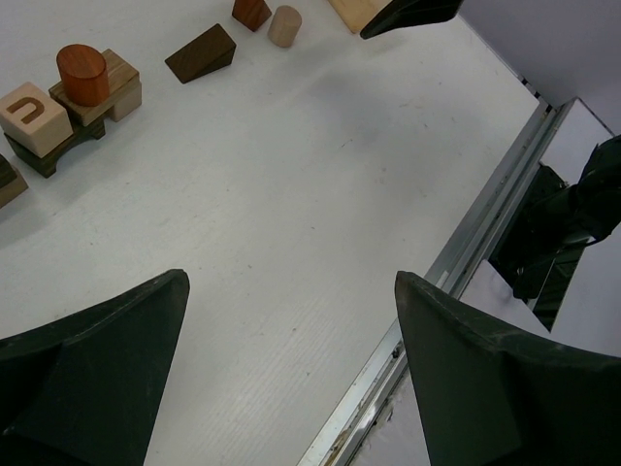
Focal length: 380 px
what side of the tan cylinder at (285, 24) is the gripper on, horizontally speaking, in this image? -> Right
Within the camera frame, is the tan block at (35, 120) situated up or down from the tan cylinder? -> Down
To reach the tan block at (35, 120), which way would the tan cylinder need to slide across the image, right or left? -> Left
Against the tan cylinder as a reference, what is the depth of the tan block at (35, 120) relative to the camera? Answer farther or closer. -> Closer
